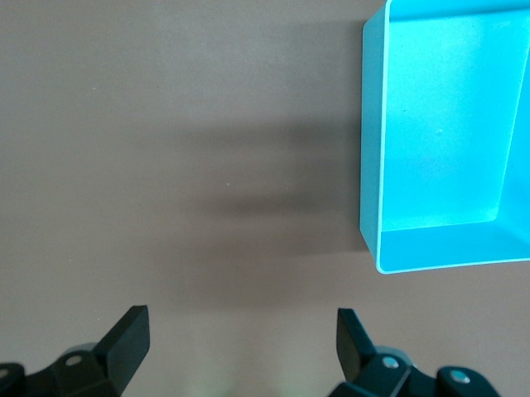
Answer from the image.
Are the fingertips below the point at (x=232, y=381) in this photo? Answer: no
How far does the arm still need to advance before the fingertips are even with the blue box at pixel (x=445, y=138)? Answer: 30.8 cm
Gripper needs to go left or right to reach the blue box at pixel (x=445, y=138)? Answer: right
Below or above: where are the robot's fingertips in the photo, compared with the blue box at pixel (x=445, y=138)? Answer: below
